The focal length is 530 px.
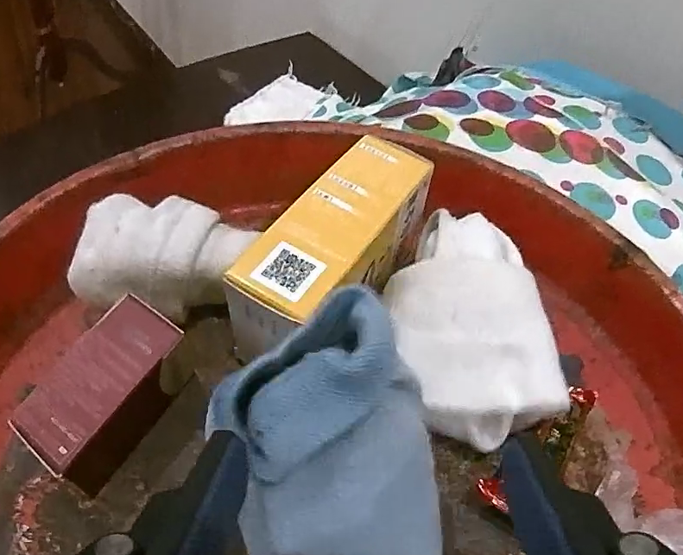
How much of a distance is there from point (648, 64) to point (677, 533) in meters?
0.324

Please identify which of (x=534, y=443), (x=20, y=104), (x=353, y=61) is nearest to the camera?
(x=534, y=443)

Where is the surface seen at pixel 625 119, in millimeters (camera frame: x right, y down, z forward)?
(172, -99, 281)

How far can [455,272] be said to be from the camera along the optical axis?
0.172 m

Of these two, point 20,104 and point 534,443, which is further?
point 20,104

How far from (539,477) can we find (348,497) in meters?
0.050

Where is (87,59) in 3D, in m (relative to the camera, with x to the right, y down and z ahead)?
(-0.673, -0.579, 1.203)

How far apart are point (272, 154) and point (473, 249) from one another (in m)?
0.099

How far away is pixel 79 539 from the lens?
145mm

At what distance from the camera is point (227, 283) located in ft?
0.501

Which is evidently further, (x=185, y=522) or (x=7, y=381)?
(x=7, y=381)

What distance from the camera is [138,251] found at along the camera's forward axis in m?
0.168

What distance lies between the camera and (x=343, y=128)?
22.3cm

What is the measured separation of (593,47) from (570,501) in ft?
1.229

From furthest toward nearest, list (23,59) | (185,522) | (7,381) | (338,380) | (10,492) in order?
(23,59), (7,381), (10,492), (338,380), (185,522)

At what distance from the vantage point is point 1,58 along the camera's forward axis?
1.438 metres

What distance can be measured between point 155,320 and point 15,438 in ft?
0.244

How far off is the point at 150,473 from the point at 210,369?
0.044 m

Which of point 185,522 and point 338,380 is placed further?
point 338,380

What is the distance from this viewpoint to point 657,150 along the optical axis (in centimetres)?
26.8

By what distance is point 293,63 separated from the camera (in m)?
0.582

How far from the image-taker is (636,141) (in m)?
0.270

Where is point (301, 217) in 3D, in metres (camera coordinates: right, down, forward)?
(-0.013, -0.019, 0.170)
